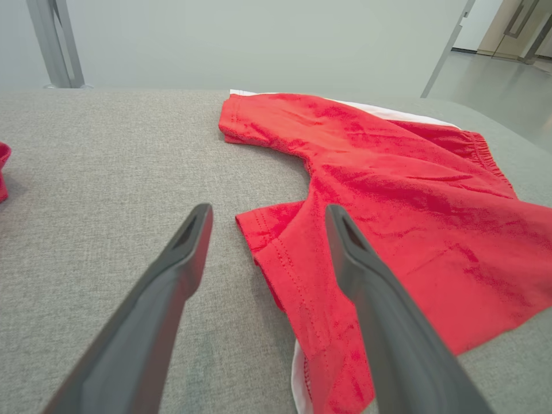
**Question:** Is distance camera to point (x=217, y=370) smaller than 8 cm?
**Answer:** no

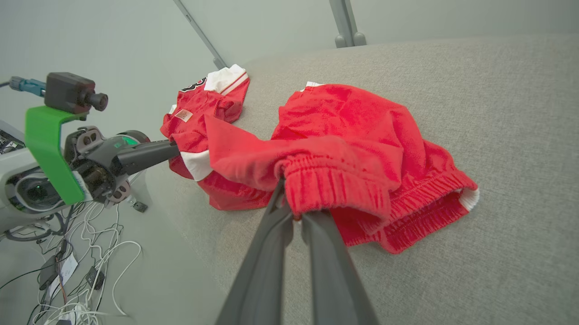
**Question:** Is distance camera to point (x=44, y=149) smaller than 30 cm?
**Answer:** yes

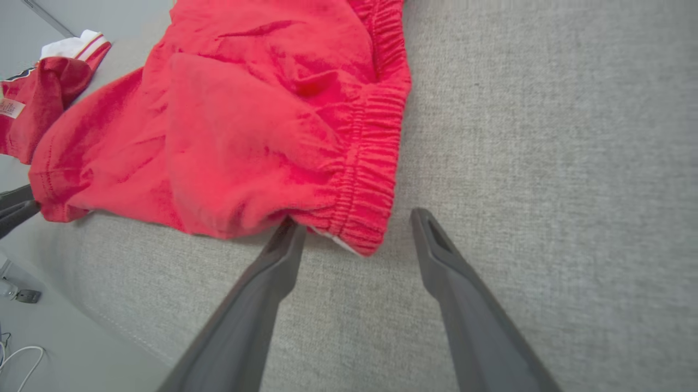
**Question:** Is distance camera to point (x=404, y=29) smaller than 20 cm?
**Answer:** yes

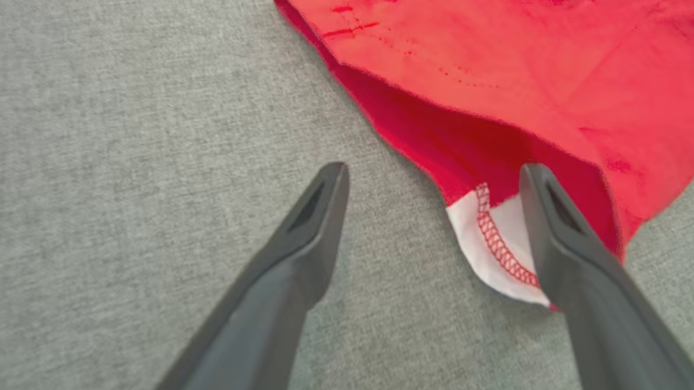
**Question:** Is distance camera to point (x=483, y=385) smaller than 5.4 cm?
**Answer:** no

